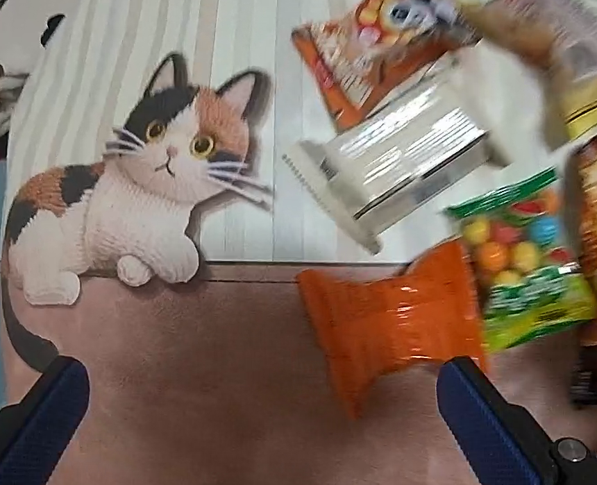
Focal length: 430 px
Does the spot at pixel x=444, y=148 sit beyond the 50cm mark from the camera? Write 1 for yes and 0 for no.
0
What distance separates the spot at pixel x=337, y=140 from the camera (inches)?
9.1in
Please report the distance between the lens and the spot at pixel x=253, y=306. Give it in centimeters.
24.8cm
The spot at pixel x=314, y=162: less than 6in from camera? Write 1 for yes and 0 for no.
0
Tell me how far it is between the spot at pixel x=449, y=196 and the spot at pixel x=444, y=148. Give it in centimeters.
3.1cm
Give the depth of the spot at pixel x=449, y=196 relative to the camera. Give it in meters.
0.232m
